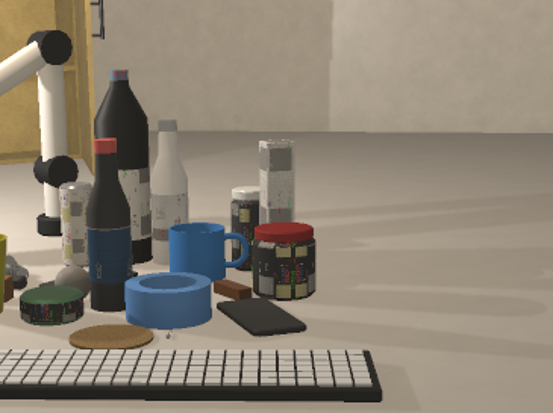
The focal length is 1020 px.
More than 0.6m between the camera and the spot at pixel (264, 318)? Answer in JSON. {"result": true}
Estimate, in the real 3D scene, the distance from the keyboard at (176, 375) to the jar at (284, 260). Report lengths in metres. Answer in JSON. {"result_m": 0.38}
need distance the spot at pixel (118, 209) to the can at (52, 304)
Report lengths in metres. Answer in JSON. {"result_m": 0.16}
Tell me: the keyboard at (176, 375) or the jar at (284, 260), which is nearer the camera? Answer in JSON. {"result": "keyboard"}
